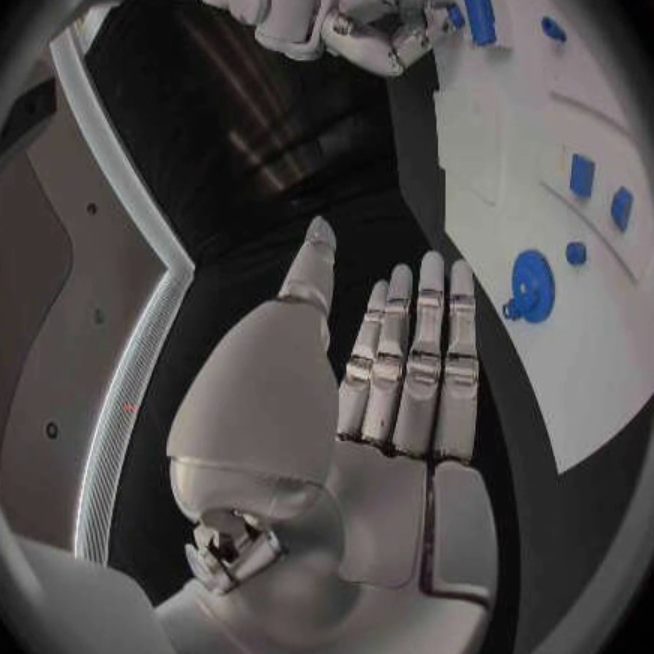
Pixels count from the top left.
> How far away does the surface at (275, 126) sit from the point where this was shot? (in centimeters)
85.2 centimeters
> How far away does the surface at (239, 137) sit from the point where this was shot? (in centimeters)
85.9 centimeters
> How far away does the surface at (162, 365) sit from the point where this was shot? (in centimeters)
111.5 centimeters
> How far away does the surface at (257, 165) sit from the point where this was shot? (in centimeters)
100.6 centimeters
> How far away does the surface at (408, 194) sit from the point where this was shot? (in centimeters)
48.4 centimeters
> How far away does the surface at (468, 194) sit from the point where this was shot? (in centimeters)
20.8 centimeters
